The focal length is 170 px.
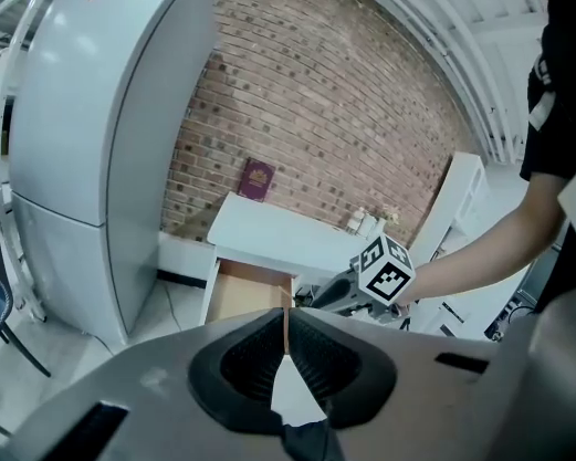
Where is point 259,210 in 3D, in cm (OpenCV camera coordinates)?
(-14.5, -10.1, 83.1)

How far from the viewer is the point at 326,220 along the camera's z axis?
3.871ft

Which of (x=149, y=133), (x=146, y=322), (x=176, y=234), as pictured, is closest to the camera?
(x=149, y=133)

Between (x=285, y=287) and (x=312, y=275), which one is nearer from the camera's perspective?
(x=312, y=275)

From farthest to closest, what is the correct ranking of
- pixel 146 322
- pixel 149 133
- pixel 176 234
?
pixel 176 234, pixel 146 322, pixel 149 133

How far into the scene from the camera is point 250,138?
834 mm

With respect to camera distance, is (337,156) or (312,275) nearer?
(312,275)

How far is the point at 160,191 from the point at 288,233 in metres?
0.681

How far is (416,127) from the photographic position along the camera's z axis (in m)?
1.031

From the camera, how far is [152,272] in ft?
2.758

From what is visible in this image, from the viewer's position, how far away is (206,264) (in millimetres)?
1037

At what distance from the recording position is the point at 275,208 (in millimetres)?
998

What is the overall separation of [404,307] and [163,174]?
101.0cm

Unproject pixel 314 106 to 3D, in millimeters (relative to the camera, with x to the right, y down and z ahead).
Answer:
(159, -718, 833)

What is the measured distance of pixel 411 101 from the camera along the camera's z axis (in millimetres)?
928

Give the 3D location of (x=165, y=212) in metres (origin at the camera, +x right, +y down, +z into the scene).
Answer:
(-0.740, -0.106, 0.867)

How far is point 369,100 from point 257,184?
936 mm

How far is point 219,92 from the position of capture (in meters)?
0.683

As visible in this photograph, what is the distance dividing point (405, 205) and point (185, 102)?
173.0 cm

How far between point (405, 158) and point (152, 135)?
62.73 inches

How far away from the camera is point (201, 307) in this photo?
94.8cm

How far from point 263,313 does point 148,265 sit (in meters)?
1.035

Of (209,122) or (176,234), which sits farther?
(176,234)
